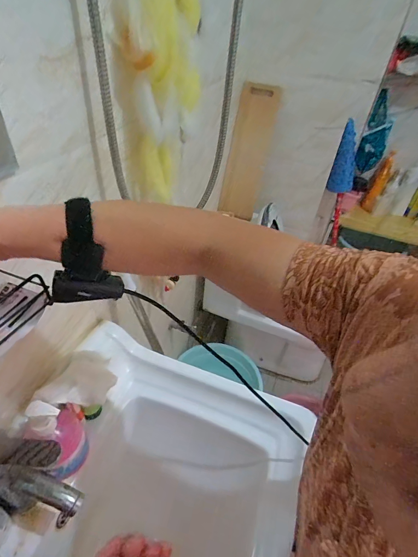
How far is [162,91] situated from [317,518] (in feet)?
1.980

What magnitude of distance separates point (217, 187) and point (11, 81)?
1.062 metres

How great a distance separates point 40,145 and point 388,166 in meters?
1.511

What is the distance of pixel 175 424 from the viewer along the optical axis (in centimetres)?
61.2

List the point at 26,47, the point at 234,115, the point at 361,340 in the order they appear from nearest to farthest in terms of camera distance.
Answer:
the point at 361,340, the point at 26,47, the point at 234,115

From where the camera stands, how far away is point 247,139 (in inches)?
47.70

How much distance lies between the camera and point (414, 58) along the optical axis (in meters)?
1.095

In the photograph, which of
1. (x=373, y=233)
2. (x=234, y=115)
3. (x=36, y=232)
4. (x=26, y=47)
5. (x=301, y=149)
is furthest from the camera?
(x=373, y=233)

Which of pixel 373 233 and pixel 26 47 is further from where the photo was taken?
pixel 373 233

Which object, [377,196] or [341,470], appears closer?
[341,470]

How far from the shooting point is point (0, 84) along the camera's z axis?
332 millimetres

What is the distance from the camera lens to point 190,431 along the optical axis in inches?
23.88

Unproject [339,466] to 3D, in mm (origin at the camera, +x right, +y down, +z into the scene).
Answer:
(108, 156, 261)

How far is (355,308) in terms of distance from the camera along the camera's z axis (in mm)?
237

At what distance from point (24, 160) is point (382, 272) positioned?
0.417m

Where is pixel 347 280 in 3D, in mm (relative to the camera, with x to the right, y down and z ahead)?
(107, 1, 243)

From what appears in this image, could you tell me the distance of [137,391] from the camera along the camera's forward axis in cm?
62.0

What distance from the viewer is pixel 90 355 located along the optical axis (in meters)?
0.542

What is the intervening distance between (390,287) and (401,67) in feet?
4.081

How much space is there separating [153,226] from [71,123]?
275 mm

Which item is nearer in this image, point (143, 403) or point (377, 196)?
point (143, 403)

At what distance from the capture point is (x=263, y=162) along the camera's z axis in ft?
4.344

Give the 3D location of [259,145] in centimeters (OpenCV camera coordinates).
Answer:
(20.0, -53.2, 125.9)
